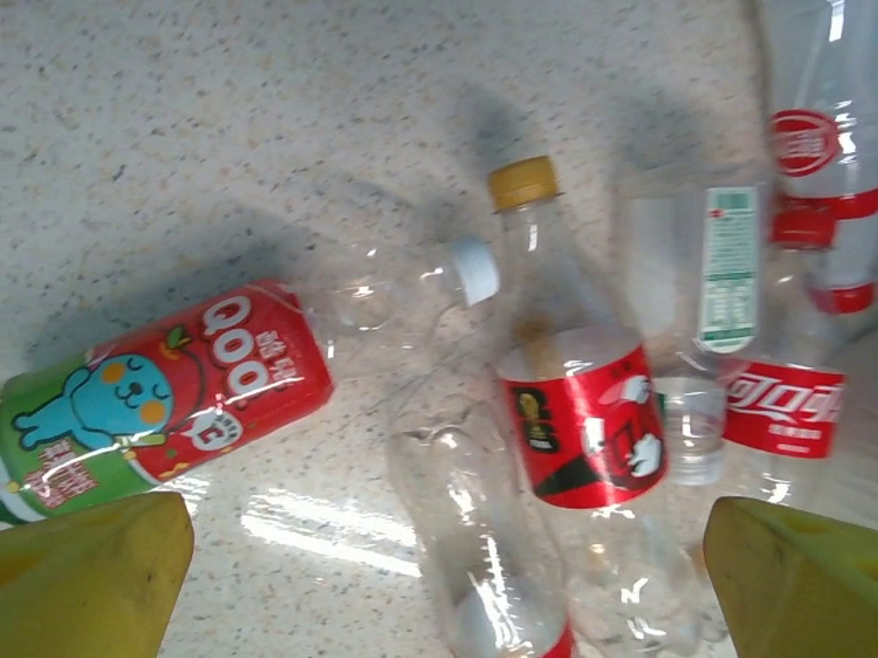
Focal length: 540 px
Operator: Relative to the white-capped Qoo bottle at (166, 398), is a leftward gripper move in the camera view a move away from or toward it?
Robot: toward
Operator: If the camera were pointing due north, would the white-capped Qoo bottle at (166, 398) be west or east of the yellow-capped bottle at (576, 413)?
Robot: west
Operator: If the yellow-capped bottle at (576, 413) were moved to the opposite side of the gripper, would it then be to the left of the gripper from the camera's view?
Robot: yes
